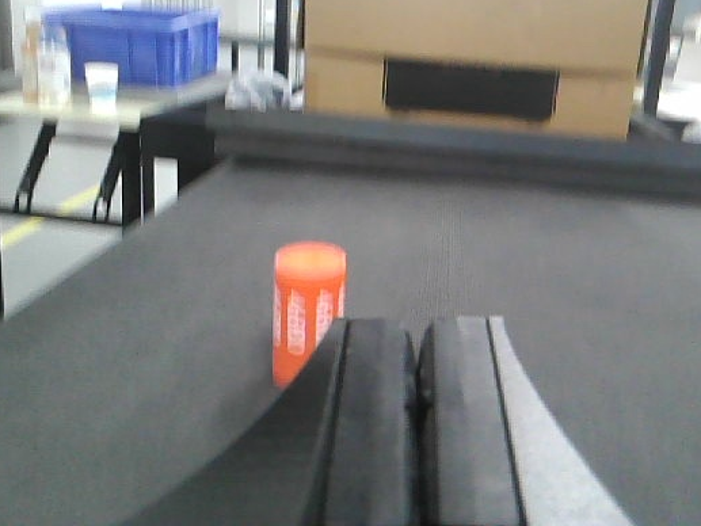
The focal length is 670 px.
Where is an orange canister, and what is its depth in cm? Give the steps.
Position in the image: (309, 312)
Opposite edges: (272, 313), (342, 315)
Apparent size = √((342 - 272)² + (315 - 313)²) = 70 px
Actual size ≈ 4.3 cm
Distance = focal length · actual size / apparent size = 670 · 4.3 / 70 = 41.2 cm
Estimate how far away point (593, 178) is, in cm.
92.5
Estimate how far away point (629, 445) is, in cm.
39.7
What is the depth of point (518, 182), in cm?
93.6
